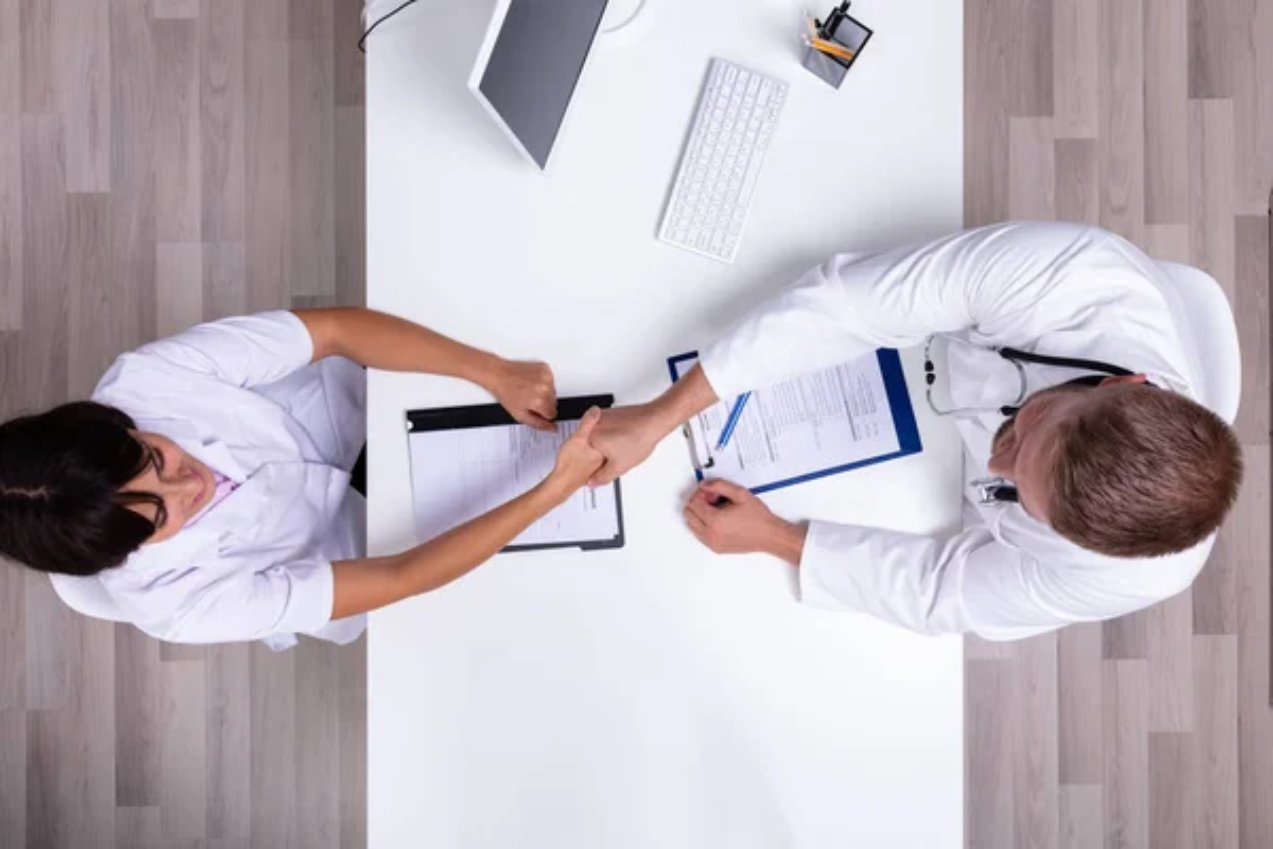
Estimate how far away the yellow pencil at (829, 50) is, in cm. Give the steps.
Edges: (806, 39), (854, 56)
True size across the line of sight ≈ 7.9 cm
Apparent size = √((854 − 806)² + (56 − 39)²) = 51 px
Focal length ≈ 890 px
Depth = focal length × true size / apparent size = 890 × 7.9 / 51 = 137.9 cm
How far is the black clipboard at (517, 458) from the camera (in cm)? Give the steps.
Edges: (409, 481), (620, 482)
True size across the line of sight ≈ 34.3 cm
Apparent size = √((620 − 409)² + (482 − 481)²) = 211 px
Depth = focal length × true size / apparent size = 890 × 34.3 / 211 = 144.7 cm
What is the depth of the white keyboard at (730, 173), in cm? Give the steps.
Edges: (751, 68), (692, 252)
True size across the line of sight ≈ 30.9 cm
Apparent size = √((751 − 692)² + (252 − 68)²) = 193 px
Depth = focal length × true size / apparent size = 890 × 30.9 / 193 = 142.5 cm
